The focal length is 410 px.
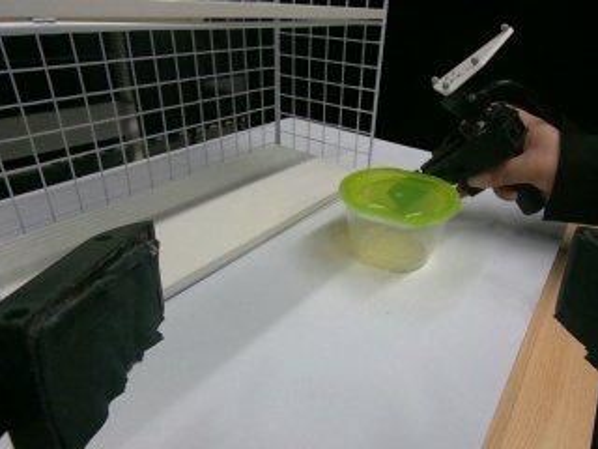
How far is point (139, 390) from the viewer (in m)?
0.24

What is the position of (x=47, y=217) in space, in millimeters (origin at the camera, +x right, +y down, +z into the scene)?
(-241, -6, 402)

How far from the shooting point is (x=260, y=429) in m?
0.22

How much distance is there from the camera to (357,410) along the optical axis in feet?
0.77

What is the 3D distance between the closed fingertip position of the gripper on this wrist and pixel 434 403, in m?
0.17

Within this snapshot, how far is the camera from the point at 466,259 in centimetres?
37.2

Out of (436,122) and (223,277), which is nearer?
(223,277)

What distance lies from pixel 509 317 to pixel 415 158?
347 millimetres

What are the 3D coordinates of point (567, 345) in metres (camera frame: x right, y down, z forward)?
(0.208, 0.094, 0.301)

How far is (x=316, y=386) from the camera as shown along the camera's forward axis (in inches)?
9.74

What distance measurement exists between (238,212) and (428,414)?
0.26 m

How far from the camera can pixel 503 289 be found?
1.095ft

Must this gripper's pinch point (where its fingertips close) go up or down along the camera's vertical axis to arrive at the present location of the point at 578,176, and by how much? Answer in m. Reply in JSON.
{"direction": "up", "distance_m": 0.050}

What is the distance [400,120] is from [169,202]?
589 millimetres

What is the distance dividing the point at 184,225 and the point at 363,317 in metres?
0.19

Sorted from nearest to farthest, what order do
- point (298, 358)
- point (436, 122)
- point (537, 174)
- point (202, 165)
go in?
point (298, 358)
point (537, 174)
point (202, 165)
point (436, 122)

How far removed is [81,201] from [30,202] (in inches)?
2.60

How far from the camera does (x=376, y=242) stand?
343 mm

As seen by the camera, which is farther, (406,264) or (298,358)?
(406,264)

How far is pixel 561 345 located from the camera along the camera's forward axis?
0.30 metres

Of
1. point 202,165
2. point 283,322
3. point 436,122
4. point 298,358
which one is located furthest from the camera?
point 436,122

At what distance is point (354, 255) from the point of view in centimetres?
37.3

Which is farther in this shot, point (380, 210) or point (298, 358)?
point (380, 210)

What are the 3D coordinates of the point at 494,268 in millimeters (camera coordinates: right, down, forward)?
(179, 40, 361)

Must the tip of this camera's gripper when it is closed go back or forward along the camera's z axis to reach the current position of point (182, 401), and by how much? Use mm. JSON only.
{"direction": "forward", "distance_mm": 124}

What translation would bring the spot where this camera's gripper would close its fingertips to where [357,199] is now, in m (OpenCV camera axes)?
(0.037, -0.030, 0.249)

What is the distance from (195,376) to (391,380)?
0.12 meters
